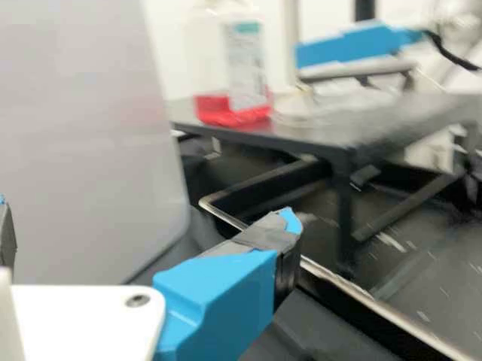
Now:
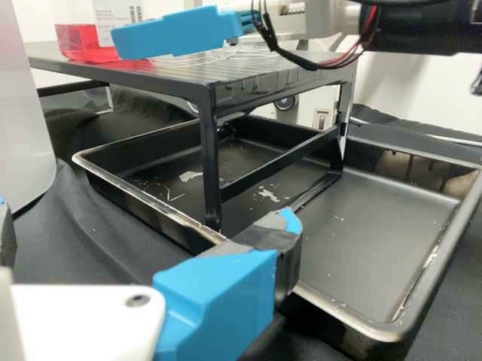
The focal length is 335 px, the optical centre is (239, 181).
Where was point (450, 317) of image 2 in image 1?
out of view
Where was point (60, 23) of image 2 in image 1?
[198, 93]
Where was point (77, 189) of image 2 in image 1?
[208, 232]
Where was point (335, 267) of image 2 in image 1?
[481, 323]
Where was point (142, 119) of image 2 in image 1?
[246, 161]
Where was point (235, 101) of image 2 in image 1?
[368, 156]
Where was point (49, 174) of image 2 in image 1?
[182, 218]
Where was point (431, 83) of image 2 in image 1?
out of view
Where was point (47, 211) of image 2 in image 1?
[184, 251]
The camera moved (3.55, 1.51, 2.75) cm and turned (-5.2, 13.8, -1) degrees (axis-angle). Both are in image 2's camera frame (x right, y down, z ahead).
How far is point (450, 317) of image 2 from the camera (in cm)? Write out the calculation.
Match in image 1: out of view, so can't triangulate
Depth by eye ≈ 23.3 cm
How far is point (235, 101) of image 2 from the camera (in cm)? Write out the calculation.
Match in image 1: (368, 156)
Lens distortion: small
Corrected for the turn = (368, 156) rotated by (5.2, -13.8, 1) degrees = (283, 129)
Parallax in x = 283 - 235 = 48 px
Pixels from centre = 283 - 239 = 44 px
Depth = (focal length × move right - pixels from centre × move ahead) / parallax = (335 × 3.55 - 44 × 2.75) / 48 = (1189.25 - 121) / 48 = 1068.25 / 48 = 22.3 cm
